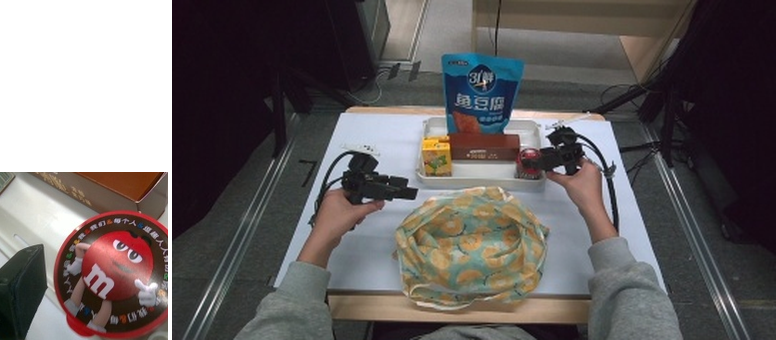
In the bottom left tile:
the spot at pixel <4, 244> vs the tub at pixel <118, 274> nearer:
the tub at pixel <118, 274>
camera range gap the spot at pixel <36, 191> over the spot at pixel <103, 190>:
3.5 in
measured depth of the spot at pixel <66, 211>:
8.3 in
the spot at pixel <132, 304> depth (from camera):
3.1 in
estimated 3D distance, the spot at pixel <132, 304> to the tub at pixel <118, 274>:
0.5 in
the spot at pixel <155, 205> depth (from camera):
6.0 in
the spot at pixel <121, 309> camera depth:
3.1 in
